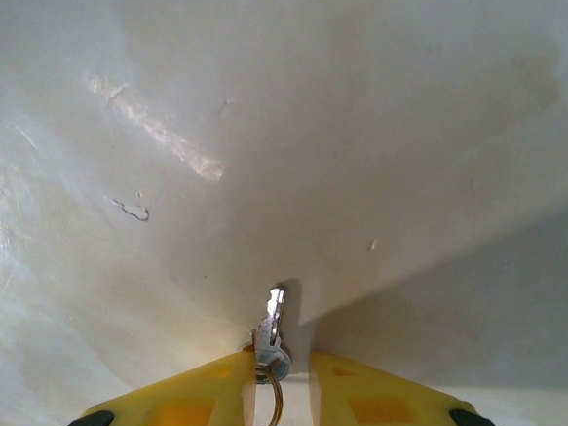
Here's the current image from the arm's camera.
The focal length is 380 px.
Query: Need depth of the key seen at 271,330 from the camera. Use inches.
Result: 3.4 in
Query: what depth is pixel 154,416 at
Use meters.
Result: 0.063 m
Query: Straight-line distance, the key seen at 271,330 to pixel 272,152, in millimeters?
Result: 42 mm
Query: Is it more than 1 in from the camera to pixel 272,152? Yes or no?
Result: Yes
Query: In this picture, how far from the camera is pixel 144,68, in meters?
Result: 0.065 m
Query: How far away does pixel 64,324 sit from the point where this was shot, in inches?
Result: 3.8 in
